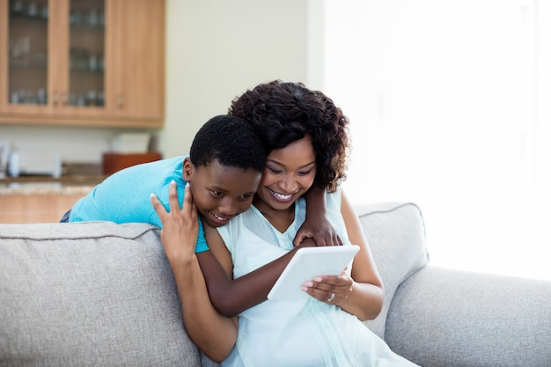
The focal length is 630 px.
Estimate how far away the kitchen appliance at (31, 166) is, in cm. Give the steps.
Edge pixels: (7, 164), (61, 165)
Physical span ≈ 34.1 cm
Span in the image = √((61 - 7)² + (165 - 164)²) = 54 px
Distance from the camera = focal length · physical span / span in the image = 630 · 34.1 / 54 = 397.8 cm
